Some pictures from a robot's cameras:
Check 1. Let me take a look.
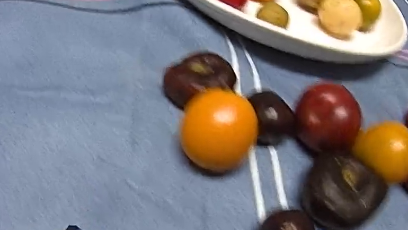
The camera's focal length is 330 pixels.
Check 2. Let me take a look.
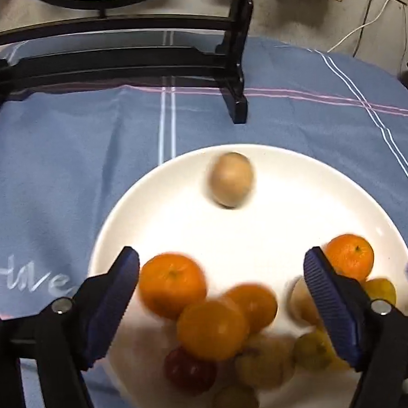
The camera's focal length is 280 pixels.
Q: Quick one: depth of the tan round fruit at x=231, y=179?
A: 22.5 centimetres
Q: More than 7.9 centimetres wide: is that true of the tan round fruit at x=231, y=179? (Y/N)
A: N
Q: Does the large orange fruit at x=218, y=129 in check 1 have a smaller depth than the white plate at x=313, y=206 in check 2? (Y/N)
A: Y
